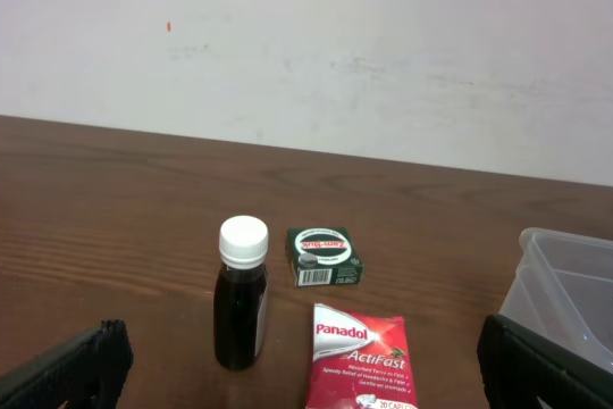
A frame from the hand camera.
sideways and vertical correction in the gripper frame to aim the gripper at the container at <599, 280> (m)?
Move 0.256 meters to the right and 0.119 meters down.
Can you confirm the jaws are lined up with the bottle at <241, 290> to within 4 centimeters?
no
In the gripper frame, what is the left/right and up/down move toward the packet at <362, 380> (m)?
The sideways and vertical offset from the gripper's axis to the packet at <362, 380> is 0.043 meters to the right and 0.130 meters down.
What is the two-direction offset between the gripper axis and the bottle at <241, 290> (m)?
The alignment correction needed for the bottle at <241, 290> in the gripper's own frame is 0.033 meters to the left and 0.076 meters down.
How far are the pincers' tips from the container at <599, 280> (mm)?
Looks like 333 millimeters.
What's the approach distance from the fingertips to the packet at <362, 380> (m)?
Roughly 0.090 meters.
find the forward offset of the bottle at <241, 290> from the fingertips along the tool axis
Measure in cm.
Approximately 11.2 centimeters.
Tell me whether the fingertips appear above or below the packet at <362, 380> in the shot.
In the shot, the fingertips are above the packet at <362, 380>.
